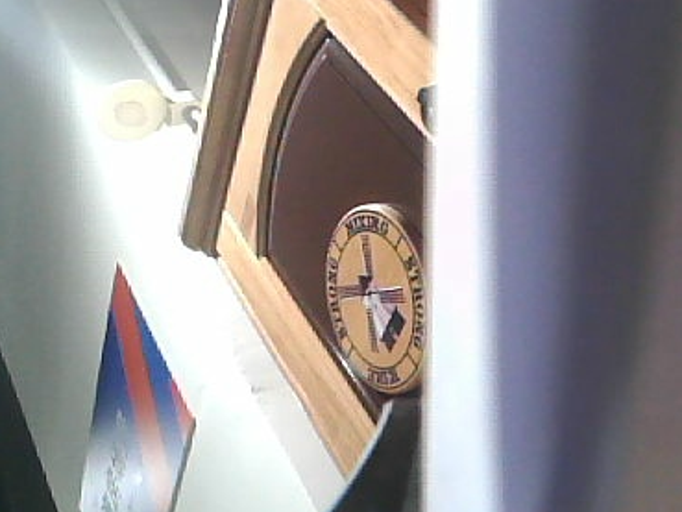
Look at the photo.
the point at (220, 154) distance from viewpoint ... 94.4 cm
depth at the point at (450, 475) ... 9.8 cm
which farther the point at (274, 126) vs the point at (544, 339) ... The point at (274, 126)
